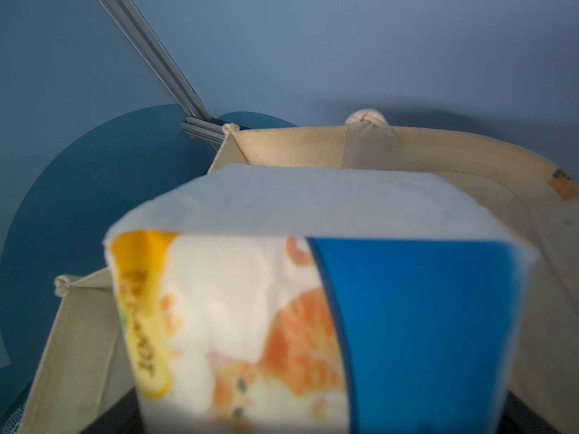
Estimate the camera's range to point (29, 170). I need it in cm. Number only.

44.0

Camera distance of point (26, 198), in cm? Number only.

45.0

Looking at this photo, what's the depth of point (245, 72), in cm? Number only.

40.2

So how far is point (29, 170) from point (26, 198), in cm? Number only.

4.6

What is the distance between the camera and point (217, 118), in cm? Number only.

57.5

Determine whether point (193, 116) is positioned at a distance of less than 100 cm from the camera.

yep

